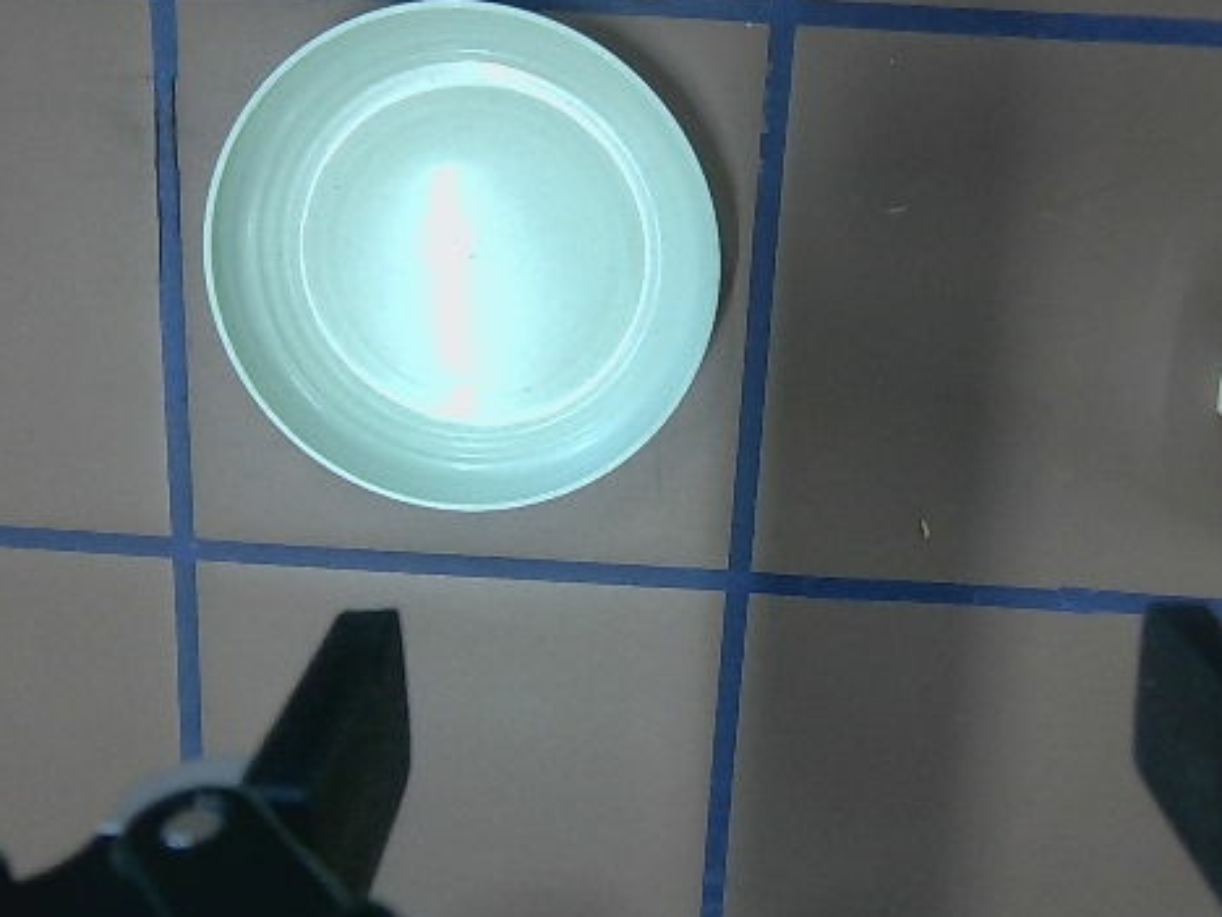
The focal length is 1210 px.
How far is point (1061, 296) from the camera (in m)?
0.489
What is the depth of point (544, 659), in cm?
52.2
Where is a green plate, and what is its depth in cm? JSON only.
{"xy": [466, 252], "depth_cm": 48.7}
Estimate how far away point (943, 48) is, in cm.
47.3
